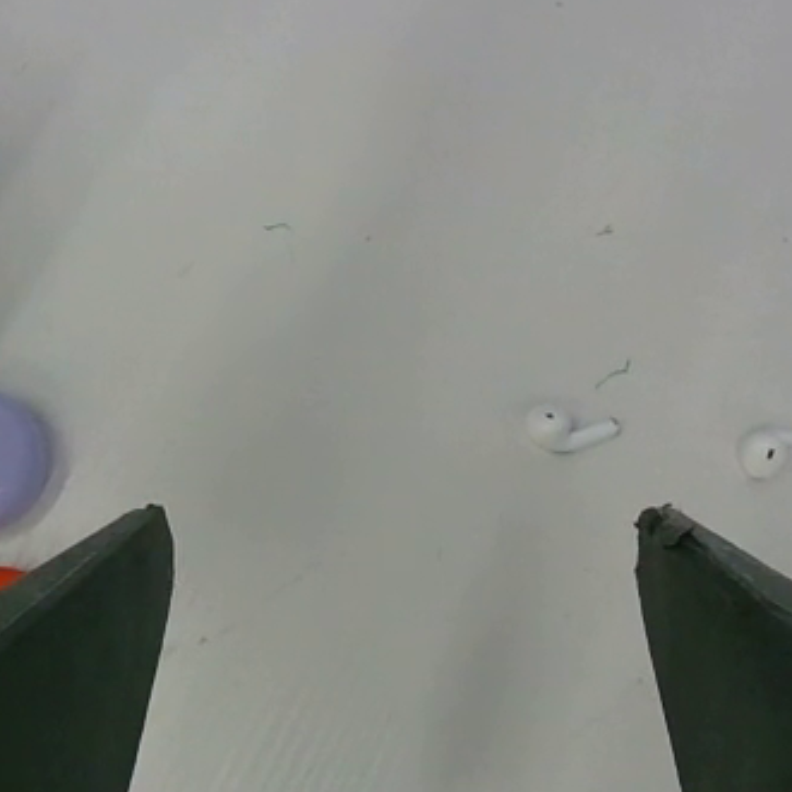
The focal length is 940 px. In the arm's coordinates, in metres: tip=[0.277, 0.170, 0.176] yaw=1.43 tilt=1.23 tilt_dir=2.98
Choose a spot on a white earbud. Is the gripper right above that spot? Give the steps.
White earbud: at (550, 428)
Where the gripper would land: (378, 642)
Error right in the image ~ 0.058 m
Error up in the image ~ 0.072 m
Image right, in the arm's axes = (cos(yaw), sin(yaw)) = (cos(1.43), sin(1.43)) = (0.140, 0.990)
Image up, in the arm's axes = (-sin(yaw), cos(yaw)) = (-0.990, 0.140)
Move = error right * image right + error up * image up = 0.058 * (0.140, 0.990) + 0.072 * (-0.990, 0.140) = (-0.063, 0.068) m
Target = tip + move = (0.277, 0.170) + (-0.063, 0.068) = (0.214, 0.238) m
Distance to move = sqrt((-0.063)**2 + 0.068**2) = 0.093 m
Lined up (within 0.02 m)? 0.093 >= 0.02, so no
